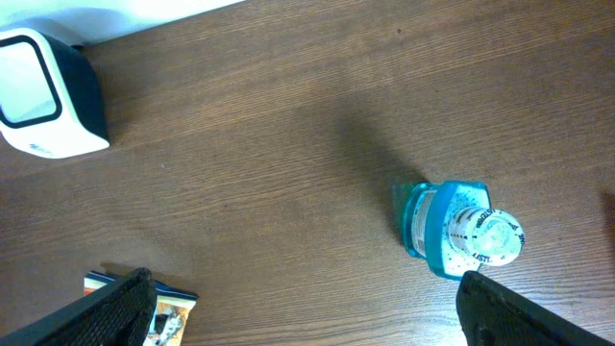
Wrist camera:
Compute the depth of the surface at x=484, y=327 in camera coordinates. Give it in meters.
0.082
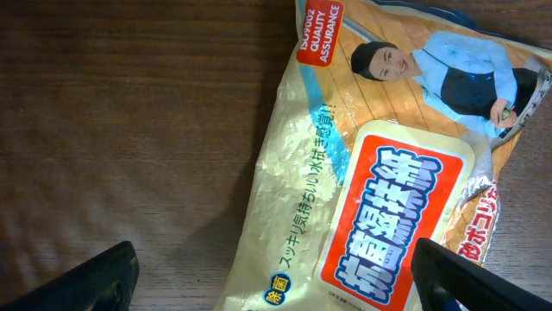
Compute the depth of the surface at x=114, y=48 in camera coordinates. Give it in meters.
0.155
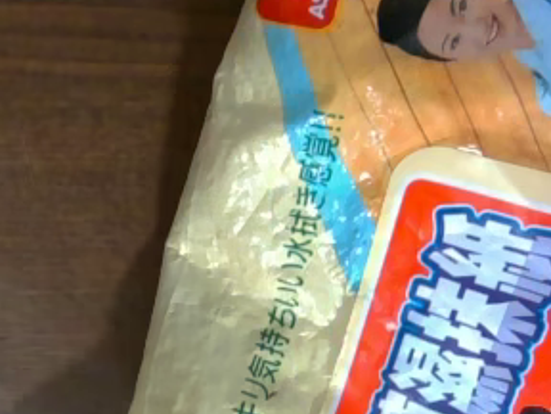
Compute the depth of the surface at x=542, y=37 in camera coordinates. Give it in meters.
0.126
